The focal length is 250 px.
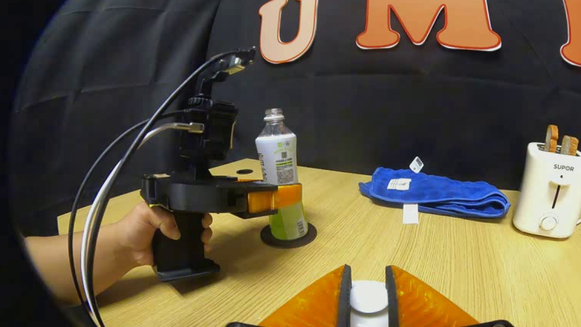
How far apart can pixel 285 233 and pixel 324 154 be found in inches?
17.19

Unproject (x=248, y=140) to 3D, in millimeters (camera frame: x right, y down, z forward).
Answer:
(-174, -100, 975)

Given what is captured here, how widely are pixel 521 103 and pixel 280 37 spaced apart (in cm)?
77.0

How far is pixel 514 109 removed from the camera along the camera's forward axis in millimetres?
364

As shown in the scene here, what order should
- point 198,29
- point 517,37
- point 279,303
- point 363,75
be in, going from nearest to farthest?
point 279,303, point 517,37, point 363,75, point 198,29

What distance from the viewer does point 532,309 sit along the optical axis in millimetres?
116

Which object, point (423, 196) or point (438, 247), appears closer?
point (438, 247)

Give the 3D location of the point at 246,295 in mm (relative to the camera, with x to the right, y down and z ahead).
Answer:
(-65, 174, 253)

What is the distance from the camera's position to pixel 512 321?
11.8 centimetres

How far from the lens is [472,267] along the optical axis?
23.1cm

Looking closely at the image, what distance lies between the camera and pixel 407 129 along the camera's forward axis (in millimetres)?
573

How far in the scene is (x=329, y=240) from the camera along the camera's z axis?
14.48 inches

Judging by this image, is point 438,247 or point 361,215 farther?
point 361,215

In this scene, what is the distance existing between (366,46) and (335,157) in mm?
384

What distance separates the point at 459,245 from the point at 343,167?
472 mm

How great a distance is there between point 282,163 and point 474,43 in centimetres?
52.2

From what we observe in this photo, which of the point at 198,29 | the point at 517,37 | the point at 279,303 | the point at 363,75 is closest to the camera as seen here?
the point at 279,303

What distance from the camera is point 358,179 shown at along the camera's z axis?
26.28 inches

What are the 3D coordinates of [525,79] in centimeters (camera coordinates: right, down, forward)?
(49.5, -22.2, 32.0)

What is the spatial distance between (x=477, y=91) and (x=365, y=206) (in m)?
0.404

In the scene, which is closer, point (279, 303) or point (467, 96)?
point (279, 303)

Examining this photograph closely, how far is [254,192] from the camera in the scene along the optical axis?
0.831 ft

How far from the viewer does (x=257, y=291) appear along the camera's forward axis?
260 millimetres
